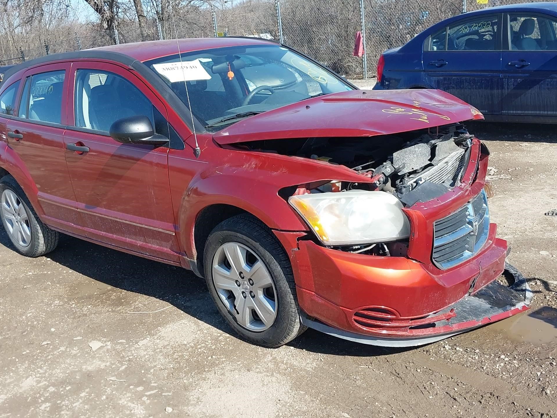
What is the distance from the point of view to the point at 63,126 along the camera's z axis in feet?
15.4

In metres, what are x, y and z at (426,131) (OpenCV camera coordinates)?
(0.89, -0.46, 3.67)

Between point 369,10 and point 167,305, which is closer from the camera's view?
point 167,305

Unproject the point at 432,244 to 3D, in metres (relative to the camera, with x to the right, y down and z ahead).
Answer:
(0.79, 0.18, 3.11)

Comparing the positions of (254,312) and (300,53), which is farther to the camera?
(300,53)

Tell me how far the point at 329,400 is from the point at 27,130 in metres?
3.51

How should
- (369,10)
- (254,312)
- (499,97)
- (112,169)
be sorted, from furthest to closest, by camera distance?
(369,10), (499,97), (112,169), (254,312)

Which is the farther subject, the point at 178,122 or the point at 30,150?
the point at 30,150

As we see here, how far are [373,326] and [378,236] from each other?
470 mm

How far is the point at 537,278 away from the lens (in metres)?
4.16

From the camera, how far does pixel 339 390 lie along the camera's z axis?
10.3ft

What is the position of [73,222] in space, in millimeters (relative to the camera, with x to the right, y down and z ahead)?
(-1650, 107, 4856)

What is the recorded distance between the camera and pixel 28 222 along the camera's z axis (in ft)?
18.2

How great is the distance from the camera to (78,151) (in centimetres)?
449

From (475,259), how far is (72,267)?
139 inches

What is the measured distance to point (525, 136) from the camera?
27.5 feet

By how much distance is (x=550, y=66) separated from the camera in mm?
7594

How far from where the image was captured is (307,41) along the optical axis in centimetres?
1709

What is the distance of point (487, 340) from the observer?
11.4 ft

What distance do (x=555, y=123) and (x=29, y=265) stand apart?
6.46m

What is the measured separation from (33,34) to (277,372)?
89.9 feet

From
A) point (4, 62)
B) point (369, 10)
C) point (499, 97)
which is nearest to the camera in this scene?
point (499, 97)

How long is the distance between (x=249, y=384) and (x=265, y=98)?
6.44 ft
